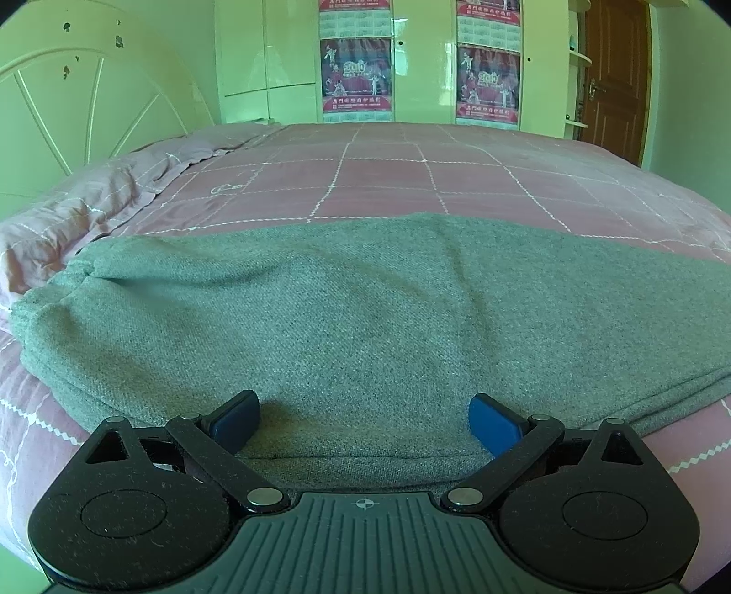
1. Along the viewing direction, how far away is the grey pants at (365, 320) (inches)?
7.8 inches from the camera.
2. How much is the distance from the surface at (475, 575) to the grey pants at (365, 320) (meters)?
Around 0.163 meters.
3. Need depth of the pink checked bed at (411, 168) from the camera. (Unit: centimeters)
Maybe 54.3 centimeters.
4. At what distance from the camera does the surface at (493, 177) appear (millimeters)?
518 millimeters, roughly.
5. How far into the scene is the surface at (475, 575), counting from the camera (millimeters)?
It's 42 millimeters away.
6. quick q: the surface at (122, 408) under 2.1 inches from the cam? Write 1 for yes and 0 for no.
0
